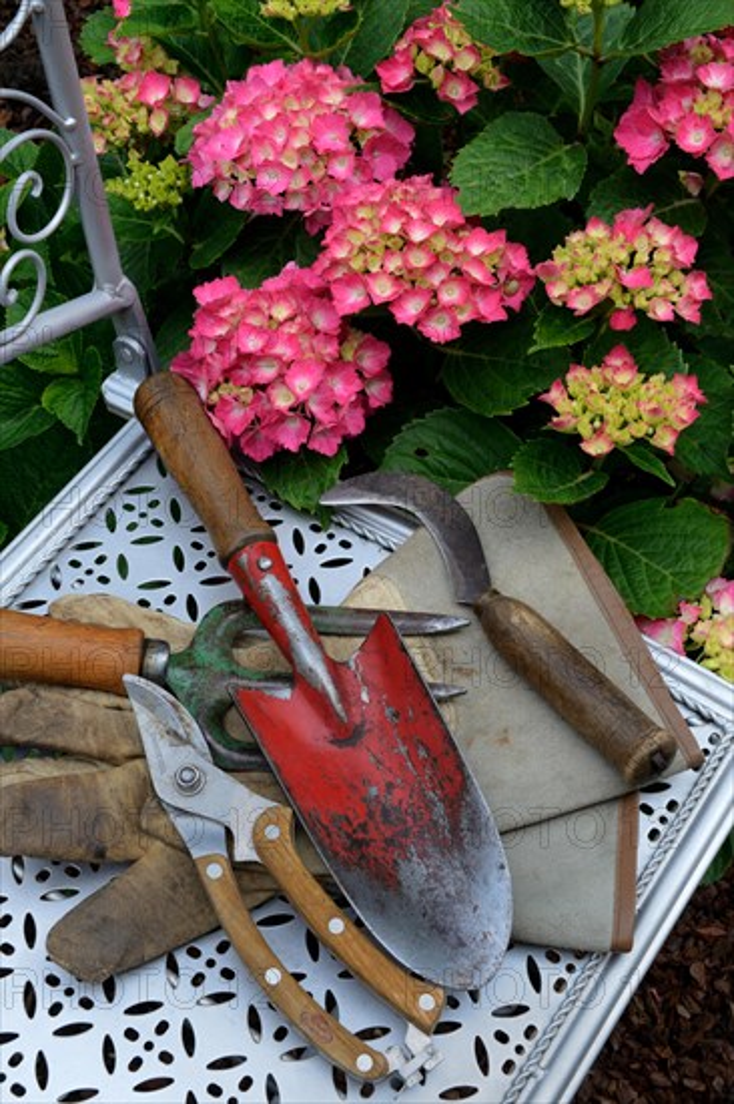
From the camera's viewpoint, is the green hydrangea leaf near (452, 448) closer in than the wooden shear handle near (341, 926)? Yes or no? no
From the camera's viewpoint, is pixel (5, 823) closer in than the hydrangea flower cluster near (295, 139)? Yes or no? yes
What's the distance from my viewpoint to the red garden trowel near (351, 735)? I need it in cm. Roughly 99.2 centimeters from the viewpoint.
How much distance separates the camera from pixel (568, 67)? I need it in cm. About 119.2 centimeters from the camera.
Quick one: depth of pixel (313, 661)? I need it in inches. Pixel (313, 661) sits about 39.2 inches away.
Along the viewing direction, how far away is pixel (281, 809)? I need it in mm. That's 963 millimeters.
